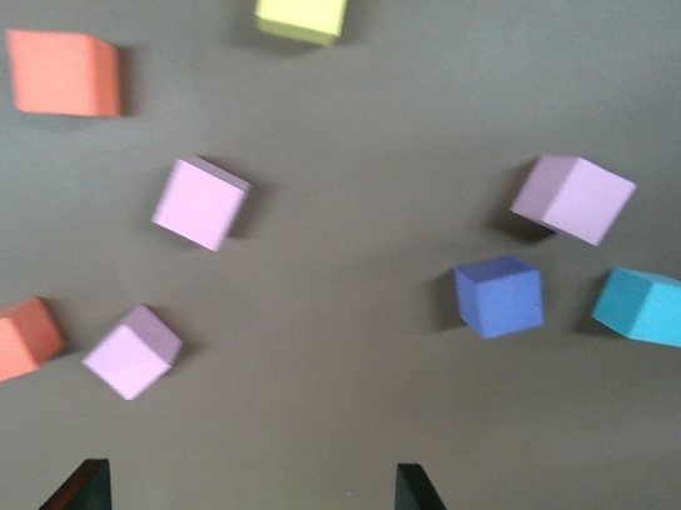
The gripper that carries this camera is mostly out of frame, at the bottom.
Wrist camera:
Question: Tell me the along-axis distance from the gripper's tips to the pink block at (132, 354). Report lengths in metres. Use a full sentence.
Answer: Ignoring sideways offset, the pink block at (132, 354) is ahead of the fingertips along the tool axis by 0.304 metres.

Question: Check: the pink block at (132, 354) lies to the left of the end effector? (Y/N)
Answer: Y

